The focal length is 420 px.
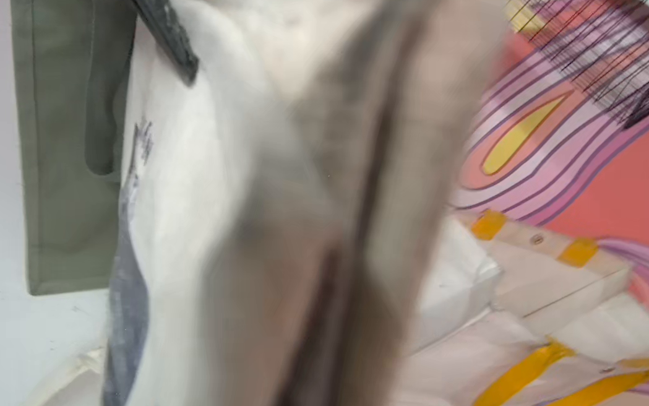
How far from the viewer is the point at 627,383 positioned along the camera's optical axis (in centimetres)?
53.2

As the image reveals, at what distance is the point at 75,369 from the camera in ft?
1.242

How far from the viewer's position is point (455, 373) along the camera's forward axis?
499 mm

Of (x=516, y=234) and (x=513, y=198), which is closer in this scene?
(x=516, y=234)

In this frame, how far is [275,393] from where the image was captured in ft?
0.222

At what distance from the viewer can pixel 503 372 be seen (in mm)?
484

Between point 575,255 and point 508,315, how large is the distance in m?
0.225

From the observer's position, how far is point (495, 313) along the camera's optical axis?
428mm

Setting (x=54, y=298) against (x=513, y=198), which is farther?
(x=513, y=198)

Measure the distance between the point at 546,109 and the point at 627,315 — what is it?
25.5cm

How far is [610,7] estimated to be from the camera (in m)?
0.562

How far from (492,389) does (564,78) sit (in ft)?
1.259

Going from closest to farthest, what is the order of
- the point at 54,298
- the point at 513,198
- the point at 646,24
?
the point at 54,298 < the point at 646,24 < the point at 513,198

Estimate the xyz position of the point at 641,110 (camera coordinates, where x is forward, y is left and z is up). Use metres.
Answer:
(0.576, -0.369, 0.107)

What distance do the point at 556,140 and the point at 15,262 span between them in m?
0.703

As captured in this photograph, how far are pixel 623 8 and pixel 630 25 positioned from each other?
0.020m

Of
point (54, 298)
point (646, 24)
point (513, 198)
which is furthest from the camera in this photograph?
point (513, 198)

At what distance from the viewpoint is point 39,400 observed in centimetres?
34.6

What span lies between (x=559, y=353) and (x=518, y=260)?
0.558 feet

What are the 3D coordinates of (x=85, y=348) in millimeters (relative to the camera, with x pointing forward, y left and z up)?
(397, 247, -140)

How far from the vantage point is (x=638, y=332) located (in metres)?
0.572

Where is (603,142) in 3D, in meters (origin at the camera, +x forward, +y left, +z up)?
(0.616, -0.351, 0.077)

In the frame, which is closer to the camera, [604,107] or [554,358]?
[554,358]
